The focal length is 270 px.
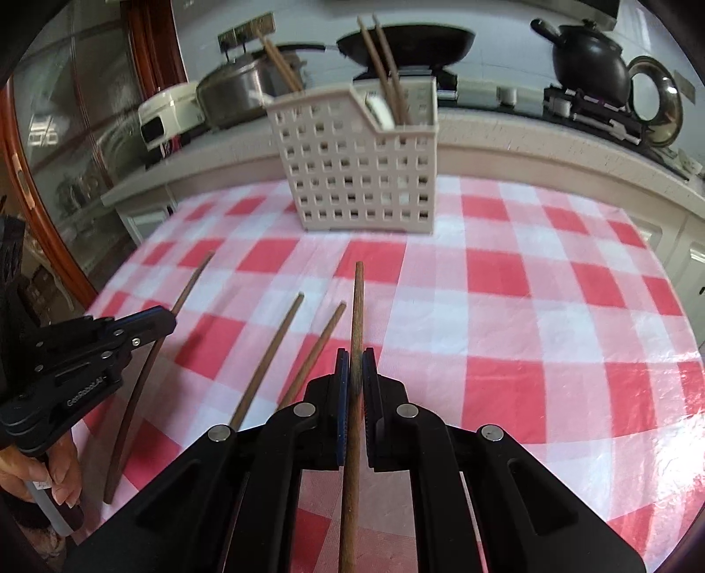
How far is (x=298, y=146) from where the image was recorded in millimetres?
218

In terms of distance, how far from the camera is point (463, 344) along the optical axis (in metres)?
0.170

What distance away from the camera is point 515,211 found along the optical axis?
0.273 m

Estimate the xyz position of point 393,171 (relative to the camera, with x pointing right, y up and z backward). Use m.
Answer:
(0.034, 0.104, -0.218)

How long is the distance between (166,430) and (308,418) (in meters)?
0.162

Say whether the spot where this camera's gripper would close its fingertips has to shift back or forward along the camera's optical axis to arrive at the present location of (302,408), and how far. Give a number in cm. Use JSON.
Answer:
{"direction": "back", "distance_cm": 5.4}

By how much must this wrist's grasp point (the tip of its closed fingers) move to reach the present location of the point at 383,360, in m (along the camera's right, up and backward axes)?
(0.017, -0.008, -0.043)

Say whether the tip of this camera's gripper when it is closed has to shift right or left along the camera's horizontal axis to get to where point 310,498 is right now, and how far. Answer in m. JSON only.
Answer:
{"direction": "left", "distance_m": 0.025}

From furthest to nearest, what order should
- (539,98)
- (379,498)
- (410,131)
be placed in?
1. (539,98)
2. (410,131)
3. (379,498)

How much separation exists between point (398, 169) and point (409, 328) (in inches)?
5.24

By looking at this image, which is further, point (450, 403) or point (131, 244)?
point (131, 244)

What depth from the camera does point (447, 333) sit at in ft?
0.583

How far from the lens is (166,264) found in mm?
310

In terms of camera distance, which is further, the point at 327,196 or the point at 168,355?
the point at 327,196

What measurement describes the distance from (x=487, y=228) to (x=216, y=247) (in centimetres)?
31.9

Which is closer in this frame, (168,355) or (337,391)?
(337,391)

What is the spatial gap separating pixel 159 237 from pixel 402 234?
0.411 m

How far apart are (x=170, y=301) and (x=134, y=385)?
4.14 inches

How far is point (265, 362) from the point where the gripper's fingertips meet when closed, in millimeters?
84

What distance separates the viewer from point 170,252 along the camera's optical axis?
33.2cm

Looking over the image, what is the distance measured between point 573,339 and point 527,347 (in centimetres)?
4.4

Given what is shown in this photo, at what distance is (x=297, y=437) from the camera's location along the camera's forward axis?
6.7 centimetres

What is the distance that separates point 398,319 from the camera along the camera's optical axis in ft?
0.634

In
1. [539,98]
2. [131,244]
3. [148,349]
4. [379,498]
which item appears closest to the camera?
[379,498]

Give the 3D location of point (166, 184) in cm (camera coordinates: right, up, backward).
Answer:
(-44.0, 25.1, -48.8)

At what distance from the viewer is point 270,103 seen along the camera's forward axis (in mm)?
189

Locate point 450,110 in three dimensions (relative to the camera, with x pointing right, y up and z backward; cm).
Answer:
(13.6, 25.8, -30.8)
